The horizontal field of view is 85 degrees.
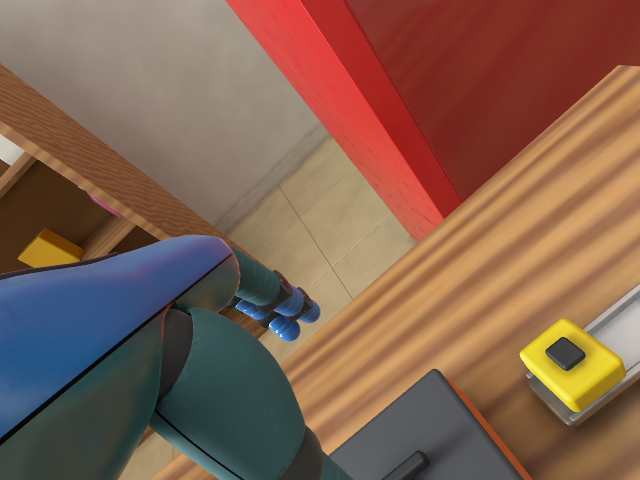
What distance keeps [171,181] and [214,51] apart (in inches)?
37.00

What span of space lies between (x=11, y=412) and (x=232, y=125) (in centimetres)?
269.2

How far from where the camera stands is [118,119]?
228.6cm

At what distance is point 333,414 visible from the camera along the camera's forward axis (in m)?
0.440

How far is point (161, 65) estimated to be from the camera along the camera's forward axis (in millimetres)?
2223

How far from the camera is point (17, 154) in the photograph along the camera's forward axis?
1.280 m

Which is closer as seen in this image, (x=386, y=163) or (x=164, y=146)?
(x=386, y=163)

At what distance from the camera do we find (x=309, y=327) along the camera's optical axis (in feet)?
5.529

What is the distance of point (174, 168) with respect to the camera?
2543 mm

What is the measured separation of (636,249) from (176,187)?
2.683m

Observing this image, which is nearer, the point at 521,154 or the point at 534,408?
the point at 534,408

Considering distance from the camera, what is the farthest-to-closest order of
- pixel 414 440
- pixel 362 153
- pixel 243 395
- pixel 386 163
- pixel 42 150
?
pixel 42 150 → pixel 362 153 → pixel 386 163 → pixel 414 440 → pixel 243 395

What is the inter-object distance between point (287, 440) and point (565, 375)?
0.268 meters

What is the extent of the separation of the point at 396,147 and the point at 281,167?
7.228 ft

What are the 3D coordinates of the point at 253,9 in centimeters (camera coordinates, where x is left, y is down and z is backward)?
(14.6, -50.6, -77.2)

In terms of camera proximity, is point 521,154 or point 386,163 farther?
point 386,163

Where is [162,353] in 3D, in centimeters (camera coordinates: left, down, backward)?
(3.3, 2.4, -7.3)

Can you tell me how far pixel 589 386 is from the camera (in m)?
0.254

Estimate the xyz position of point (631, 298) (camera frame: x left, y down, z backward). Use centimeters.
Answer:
(-26.9, 5.0, -30.3)

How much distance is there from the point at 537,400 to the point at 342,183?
201.0 cm

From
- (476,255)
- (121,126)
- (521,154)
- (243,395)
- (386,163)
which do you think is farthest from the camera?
(121,126)

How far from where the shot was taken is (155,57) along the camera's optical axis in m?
2.193

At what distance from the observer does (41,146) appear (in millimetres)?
1164
